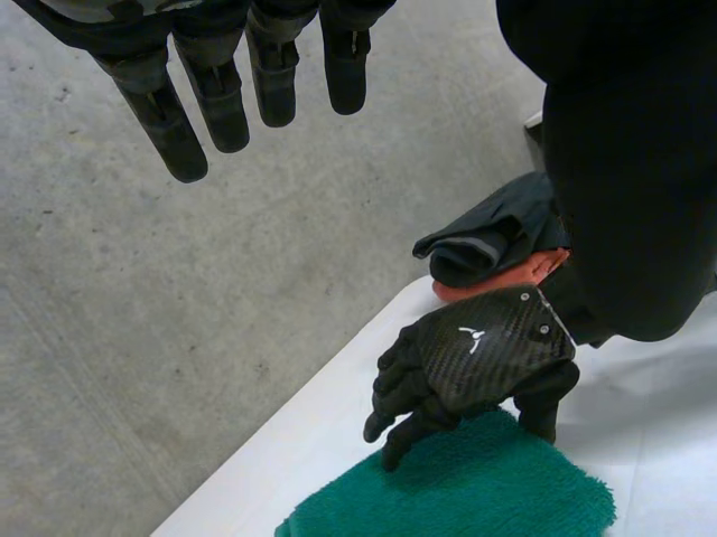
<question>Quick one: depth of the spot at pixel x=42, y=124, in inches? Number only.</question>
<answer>23</answer>
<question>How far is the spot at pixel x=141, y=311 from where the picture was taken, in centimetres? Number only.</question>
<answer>62</answer>
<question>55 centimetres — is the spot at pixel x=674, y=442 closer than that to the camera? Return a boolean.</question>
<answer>true</answer>
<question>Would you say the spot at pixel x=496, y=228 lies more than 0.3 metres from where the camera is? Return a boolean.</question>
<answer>true</answer>
